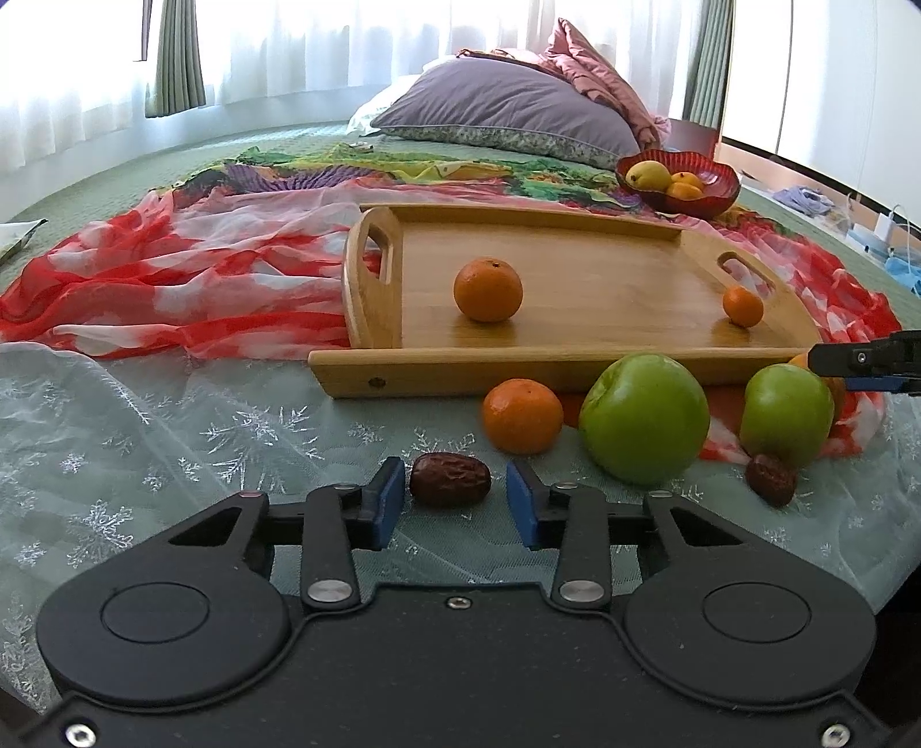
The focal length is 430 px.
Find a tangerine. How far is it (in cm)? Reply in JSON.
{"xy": [521, 416], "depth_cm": 17.6}
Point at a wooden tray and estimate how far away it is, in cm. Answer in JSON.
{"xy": [576, 357], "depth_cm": 20.6}
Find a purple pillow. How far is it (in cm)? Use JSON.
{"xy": [507, 113], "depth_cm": 89.1}
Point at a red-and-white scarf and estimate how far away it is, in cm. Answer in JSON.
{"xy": [173, 277], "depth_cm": 27.8}
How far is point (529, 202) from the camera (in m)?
0.512
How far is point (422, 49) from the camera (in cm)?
132.2
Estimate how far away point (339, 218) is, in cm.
39.3
